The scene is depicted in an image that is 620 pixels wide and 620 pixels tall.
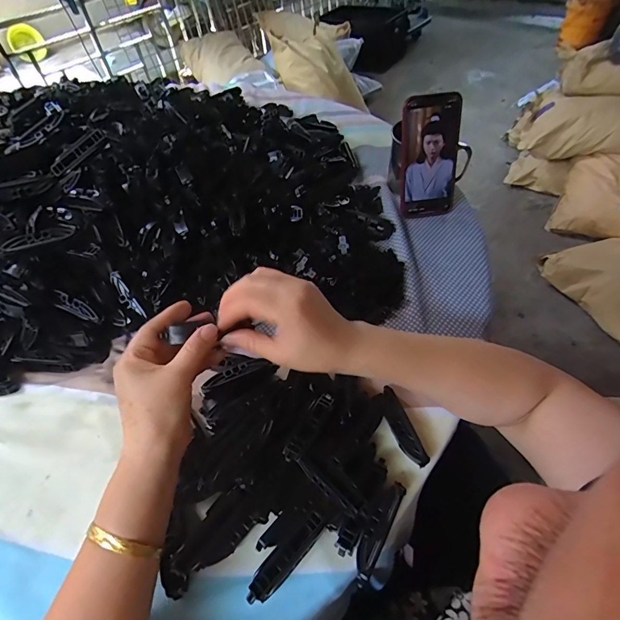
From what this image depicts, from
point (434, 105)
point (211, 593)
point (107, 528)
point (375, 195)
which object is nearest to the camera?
point (107, 528)

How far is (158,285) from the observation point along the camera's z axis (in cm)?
44.9

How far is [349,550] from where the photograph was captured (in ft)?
1.011

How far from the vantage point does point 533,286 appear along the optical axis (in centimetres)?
154.9

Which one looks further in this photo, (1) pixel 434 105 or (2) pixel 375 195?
(2) pixel 375 195

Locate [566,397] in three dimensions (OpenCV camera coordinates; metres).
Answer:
(0.227, 0.077, 0.344)

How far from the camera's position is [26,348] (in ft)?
1.480

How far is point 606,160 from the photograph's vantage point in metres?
1.653

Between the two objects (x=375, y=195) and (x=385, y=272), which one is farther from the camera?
(x=375, y=195)

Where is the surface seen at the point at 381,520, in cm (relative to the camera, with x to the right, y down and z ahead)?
(5.9, 17.4, 32.0)

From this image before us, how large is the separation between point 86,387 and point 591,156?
2.107 m

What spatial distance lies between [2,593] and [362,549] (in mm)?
292

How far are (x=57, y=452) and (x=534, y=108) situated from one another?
2.436 meters

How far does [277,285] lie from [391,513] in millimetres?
211

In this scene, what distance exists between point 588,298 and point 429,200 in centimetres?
125.6

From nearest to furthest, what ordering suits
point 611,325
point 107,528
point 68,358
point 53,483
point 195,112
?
point 107,528 → point 53,483 → point 68,358 → point 195,112 → point 611,325

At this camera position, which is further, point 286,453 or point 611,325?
point 611,325

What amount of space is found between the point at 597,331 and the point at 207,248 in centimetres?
152.8

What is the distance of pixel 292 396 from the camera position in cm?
36.9

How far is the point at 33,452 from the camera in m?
0.387

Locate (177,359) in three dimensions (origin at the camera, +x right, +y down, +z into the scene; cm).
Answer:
(-10.4, 3.9, 30.3)

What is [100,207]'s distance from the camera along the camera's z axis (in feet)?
1.446

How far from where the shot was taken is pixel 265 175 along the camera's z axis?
20.13 inches
